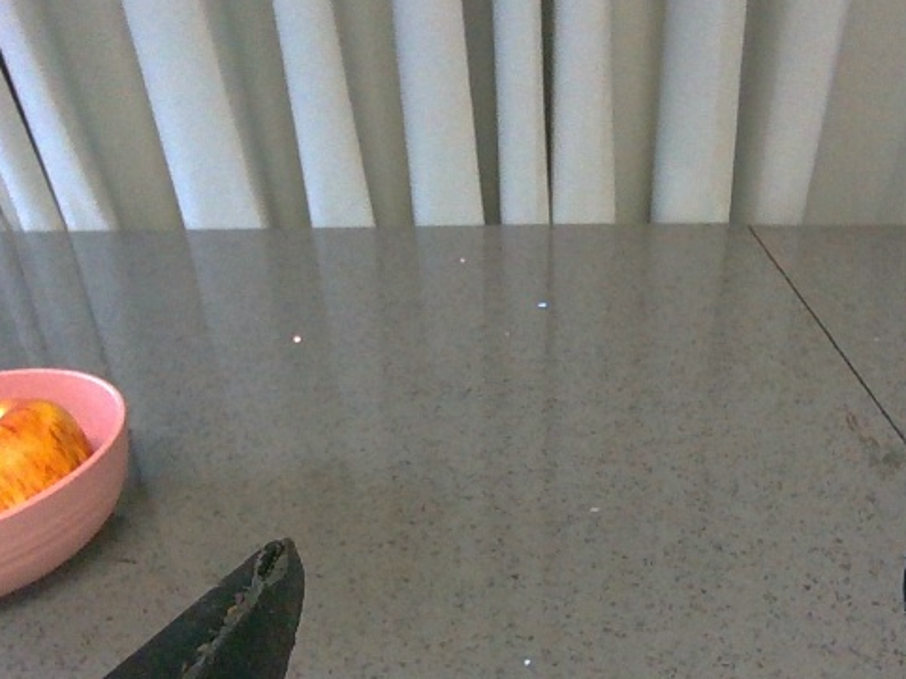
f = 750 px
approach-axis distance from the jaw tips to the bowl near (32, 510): 5.6 in
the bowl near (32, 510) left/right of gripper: left
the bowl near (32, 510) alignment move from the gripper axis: left: 7.6 in and down: 4.4 in
